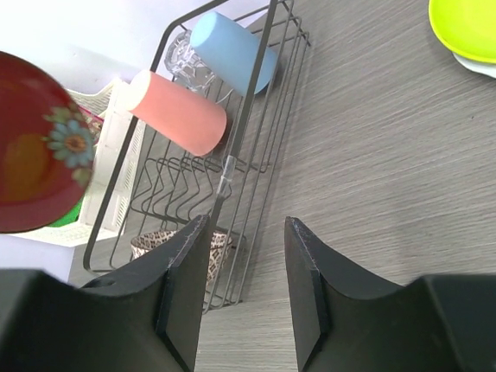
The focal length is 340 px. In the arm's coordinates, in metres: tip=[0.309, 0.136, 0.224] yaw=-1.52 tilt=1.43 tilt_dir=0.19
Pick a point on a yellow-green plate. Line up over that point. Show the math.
Yellow-green plate: pixel (478, 15)
Spot straight below the gripper: (414, 294)
Offset right in the picture ≈ 0.117 m
Offset up in the picture ≈ 0.229 m
Picture right, in the arm's axes = (cos(yaw), sin(yaw)) = (cos(-1.52), sin(-1.52)) = (0.051, -0.999)
Picture up, in the arm's axes = (-sin(yaw), cos(yaw)) = (0.999, 0.051)
Move = offset right * picture right + offset up * picture up = 0.117 * (0.051, -0.999) + 0.229 * (0.999, 0.051) = (0.235, -0.105) m
New position = tip + move = (0.309, 0.136) + (0.235, -0.105) = (0.544, 0.031) m
Length of the move = sqrt(0.235^2 + (-0.105)^2) = 0.257 m
Lined up to begin with (within 0.02 m)? 0.257 >= 0.02, so no
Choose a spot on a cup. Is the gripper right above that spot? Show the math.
Cup: pixel (226, 47)
Spot straight below the gripper: (414, 294)
Offset right in the picture ≈ -0.122 m
Offset up in the picture ≈ 0.298 m
Picture right, in the arm's axes = (cos(yaw), sin(yaw)) = (cos(-1.52), sin(-1.52)) = (0.051, -0.999)
Picture up, in the arm's axes = (-sin(yaw), cos(yaw)) = (0.999, 0.051)
Move = offset right * picture right + offset up * picture up = -0.122 * (0.051, -0.999) + 0.298 * (0.999, 0.051) = (0.291, 0.137) m
New position = tip + move = (0.309, 0.136) + (0.291, 0.137) = (0.600, 0.273) m
Length of the move = sqrt(0.291^2 + 0.137^2) = 0.322 m
Lined up (within 0.02 m)? 0.322 >= 0.02, so no
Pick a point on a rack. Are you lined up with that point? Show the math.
Rack: pixel (225, 185)
Spot straight below the gripper: (414, 294)
Offset right in the picture ≈ -0.113 m
Offset up in the picture ≈ 0.098 m
Picture right, in the arm's axes = (cos(yaw), sin(yaw)) = (cos(-1.52), sin(-1.52)) = (0.051, -0.999)
Picture up, in the arm's axes = (-sin(yaw), cos(yaw)) = (0.999, 0.051)
Move = offset right * picture right + offset up * picture up = -0.113 * (0.051, -0.999) + 0.098 * (0.999, 0.051) = (0.092, 0.118) m
New position = tip + move = (0.309, 0.136) + (0.092, 0.118) = (0.401, 0.254) m
Length of the move = sqrt(0.092^2 + 0.118^2) = 0.150 m
Lined up (within 0.02 m)? 0.150 >= 0.02, so no
